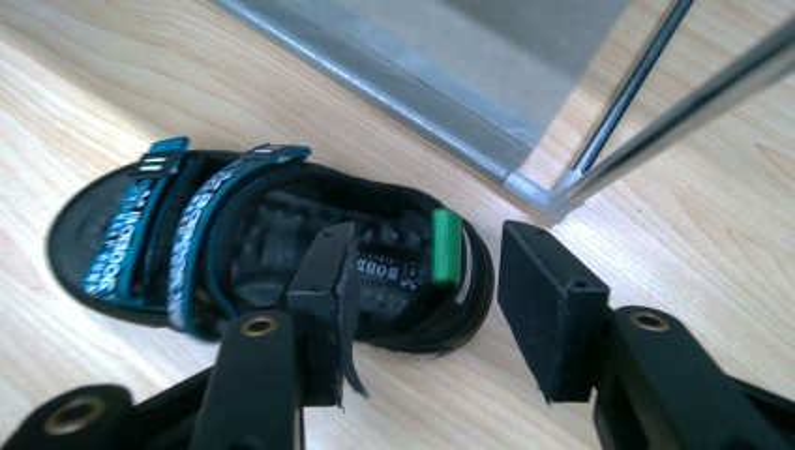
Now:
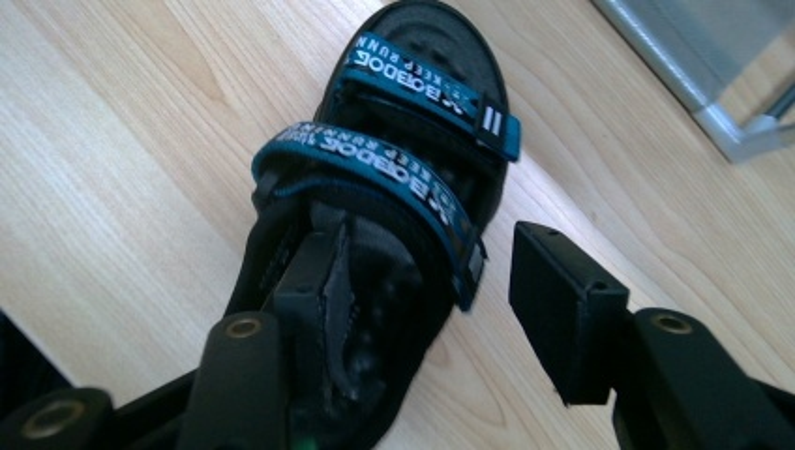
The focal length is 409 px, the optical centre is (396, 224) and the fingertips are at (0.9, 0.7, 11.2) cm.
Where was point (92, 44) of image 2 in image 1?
out of view
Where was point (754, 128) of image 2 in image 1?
[562, 186]
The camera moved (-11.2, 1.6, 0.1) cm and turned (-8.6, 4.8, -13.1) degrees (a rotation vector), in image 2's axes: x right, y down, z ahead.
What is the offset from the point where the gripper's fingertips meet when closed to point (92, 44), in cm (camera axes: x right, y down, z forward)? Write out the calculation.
In image 1: out of view, so can't triangulate
Depth by eye ≈ 17.6 cm
Right of the camera ≈ -13.2 cm
Down from the camera ≈ -7.9 cm
Offset = (right, down, depth) - fingertips = (-13.2, -7.9, 17.6) - (0.9, 0.7, 11.2) = (-14.1, -8.6, 6.4) cm
Between the fingers? no
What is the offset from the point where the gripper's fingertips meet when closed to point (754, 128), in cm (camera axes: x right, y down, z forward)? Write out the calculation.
In image 1: (562, 186)
Lens distortion: small
Corrected for the turn = (562, 186) rotated by (8.6, -4.8, 13.1) degrees = (537, 160)
Parallax in x = 537 - 754 = -217 px
Pixels from centre = 537 - 396 = 141 px
Depth = (focal length · move right - pixels from centre · move ahead) / parallax = (409 · (-11.2) - 141 · 0.1) / (-217) = (-4580.8 - 14.1) / (-217) = -4594.9 / (-217) = 21.2 cm
Right of the camera = (x - centre x) · depth / focal length = (754 - 396) · 21.2 / 409 = 18.6 cm
Down from the camera = (y - centre y) · depth / focal length = (128 - 224) · 21.2 / 409 = -5.0 cm
Offset = (right, down, depth) - fingertips = (18.6, -5.0, 21.2) - (0.9, 0.7, 11.2) = (17.7, -5.7, 10.0) cm
Between the fingers? no
